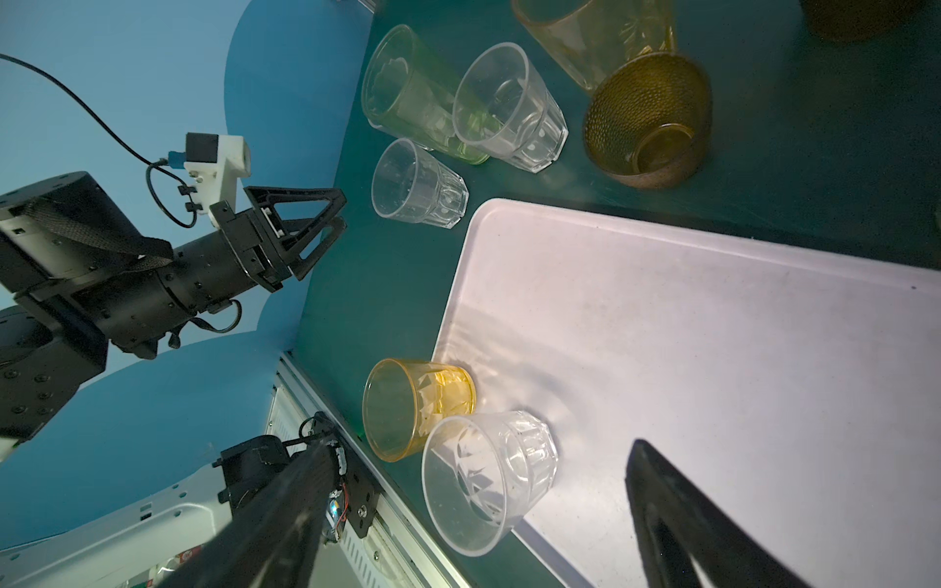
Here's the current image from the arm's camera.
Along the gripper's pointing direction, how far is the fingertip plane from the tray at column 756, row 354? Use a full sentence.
The gripper's remaining advance to be level with the tray at column 756, row 354 is 10.8cm.
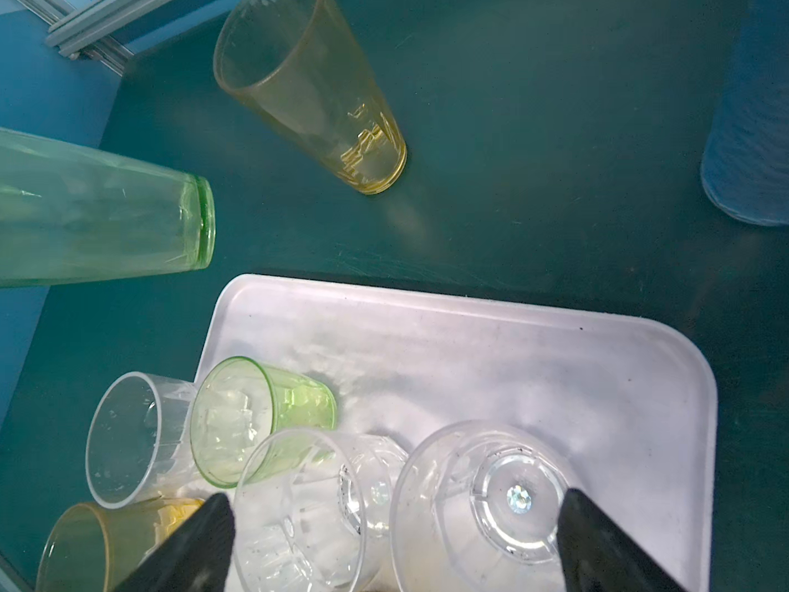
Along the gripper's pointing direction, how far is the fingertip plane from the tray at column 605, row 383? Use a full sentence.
The gripper's remaining advance to be level with the tray at column 605, row 383 is 11.2cm.
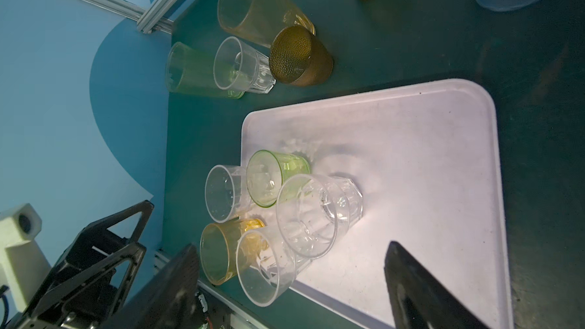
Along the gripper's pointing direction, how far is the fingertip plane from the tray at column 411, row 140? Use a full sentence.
The gripper's remaining advance to be level with the tray at column 411, row 140 is 16.6cm.
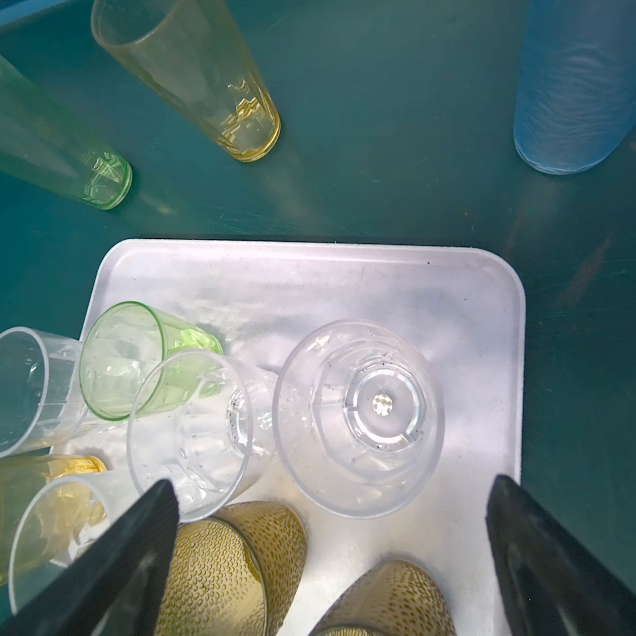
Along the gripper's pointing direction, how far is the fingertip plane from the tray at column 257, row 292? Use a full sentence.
The gripper's remaining advance to be level with the tray at column 257, row 292 is 21.4cm.
